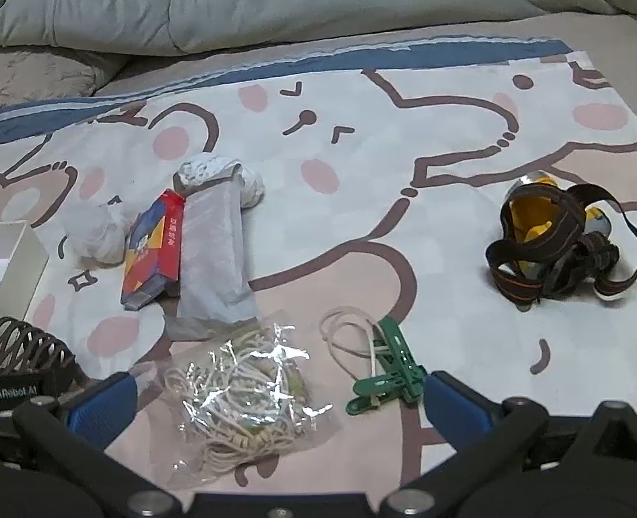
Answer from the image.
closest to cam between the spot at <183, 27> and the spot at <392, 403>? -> spot at <392, 403>
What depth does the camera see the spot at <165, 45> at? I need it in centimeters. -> 60.0
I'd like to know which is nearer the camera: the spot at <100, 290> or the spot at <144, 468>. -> spot at <144, 468>
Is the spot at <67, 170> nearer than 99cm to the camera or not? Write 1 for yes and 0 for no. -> 1
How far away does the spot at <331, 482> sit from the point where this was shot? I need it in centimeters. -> 23.9
